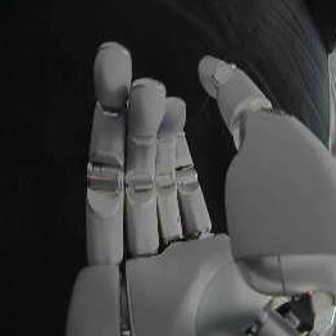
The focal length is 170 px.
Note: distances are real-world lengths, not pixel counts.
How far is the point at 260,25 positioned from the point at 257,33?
0.10m

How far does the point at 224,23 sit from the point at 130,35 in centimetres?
51.2

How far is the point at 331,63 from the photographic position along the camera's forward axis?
141.1cm

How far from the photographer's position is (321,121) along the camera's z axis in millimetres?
1148

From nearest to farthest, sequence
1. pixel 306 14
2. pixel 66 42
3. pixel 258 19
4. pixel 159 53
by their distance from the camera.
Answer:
pixel 66 42 → pixel 159 53 → pixel 258 19 → pixel 306 14

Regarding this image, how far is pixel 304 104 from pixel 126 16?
1.33 metres

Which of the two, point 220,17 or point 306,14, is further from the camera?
point 306,14

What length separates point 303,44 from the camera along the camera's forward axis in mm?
1095

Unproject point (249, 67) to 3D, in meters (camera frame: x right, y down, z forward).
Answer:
(0.423, -0.431, 0.781)

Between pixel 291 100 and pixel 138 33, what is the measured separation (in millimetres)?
1046

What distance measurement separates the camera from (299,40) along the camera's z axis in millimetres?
1068

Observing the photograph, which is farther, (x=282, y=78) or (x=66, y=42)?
(x=282, y=78)

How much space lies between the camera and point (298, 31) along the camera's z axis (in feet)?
3.51

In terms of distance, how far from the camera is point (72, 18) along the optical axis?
446 mm

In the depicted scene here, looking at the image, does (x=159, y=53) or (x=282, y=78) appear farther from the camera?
(x=282, y=78)

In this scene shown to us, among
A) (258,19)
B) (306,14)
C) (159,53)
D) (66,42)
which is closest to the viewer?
(66,42)

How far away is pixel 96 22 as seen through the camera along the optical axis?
48.5 cm

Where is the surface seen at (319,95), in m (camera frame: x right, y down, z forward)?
(1.472, -0.543, 1.177)

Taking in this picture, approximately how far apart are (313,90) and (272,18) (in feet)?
2.28

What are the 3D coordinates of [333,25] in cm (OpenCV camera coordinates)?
(207.4, -146.1, 117.3)

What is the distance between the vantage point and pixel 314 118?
42.88 inches

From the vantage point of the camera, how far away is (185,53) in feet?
2.09

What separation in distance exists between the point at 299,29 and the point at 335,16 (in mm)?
898
